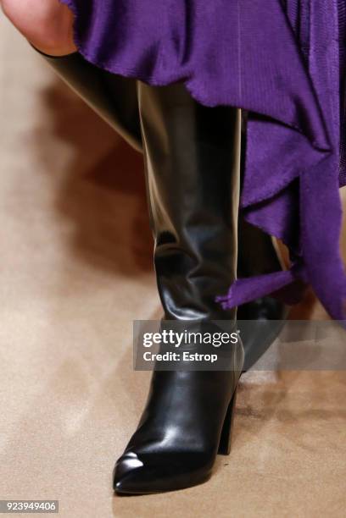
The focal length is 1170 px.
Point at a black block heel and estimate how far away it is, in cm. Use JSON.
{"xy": [227, 427], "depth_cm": 143.5}
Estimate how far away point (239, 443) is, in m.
1.447
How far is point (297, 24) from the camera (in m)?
1.320
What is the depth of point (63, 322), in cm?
175.9
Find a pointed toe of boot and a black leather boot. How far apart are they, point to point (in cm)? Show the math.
Pointed toe of boot: pixel (157, 474), depth ≈ 134.5 cm
Black leather boot: pixel (188, 286), depth ≈ 140.5 cm
Difference in the image plane ≈ 21.7 cm
Depth difference = 140.5 - 134.5 = 6.0 cm
Straight-line distance = sqrt(difference in the image plane^2 + depth difference^2) = sqrt(21.7^2 + 6.0^2) = 22.5 cm
